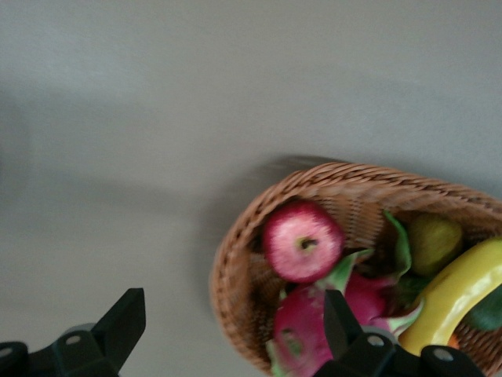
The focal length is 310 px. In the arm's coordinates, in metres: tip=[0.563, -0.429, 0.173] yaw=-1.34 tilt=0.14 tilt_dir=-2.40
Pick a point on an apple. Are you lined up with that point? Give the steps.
Apple: pixel (302, 240)
Spot straight below the gripper: (233, 236)
Gap right in the image: about 0.057 m
Gap up in the image: about 0.002 m
Image right, in the arm's axes = (cos(yaw), sin(yaw)) = (cos(-1.34), sin(-1.34)) = (0.229, -0.973)
Image up, in the arm's axes = (-sin(yaw), cos(yaw)) = (0.973, 0.229)
Move = gap right * image right + gap up * image up = 0.057 * (0.229, -0.973) + 0.002 * (0.973, 0.229) = (0.015, -0.055) m
New position = tip + move = (0.563, -0.429) + (0.015, -0.055) = (0.578, -0.484) m
Length of the move = sqrt(0.015^2 + (-0.055)^2) = 0.057 m
Lined up (within 0.02 m)? 0.057 >= 0.02, so no
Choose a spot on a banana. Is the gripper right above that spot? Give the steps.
Banana: pixel (455, 294)
Spot straight below the gripper: (233, 236)
Gap right in the image: about 0.200 m
Gap up in the image: about -0.059 m
Image right, in the arm's axes = (cos(yaw), sin(yaw)) = (cos(-1.34), sin(-1.34)) = (0.229, -0.973)
Image up, in the arm's axes = (-sin(yaw), cos(yaw)) = (0.973, 0.229)
Move = gap right * image right + gap up * image up = 0.200 * (0.229, -0.973) + (-0.059) * (0.973, 0.229) = (-0.012, -0.208) m
New position = tip + move = (0.563, -0.429) + (-0.012, -0.208) = (0.551, -0.637) m
Length of the move = sqrt((-0.012)^2 + (-0.208)^2) = 0.208 m
Lined up (within 0.02 m)? 0.208 >= 0.02, so no
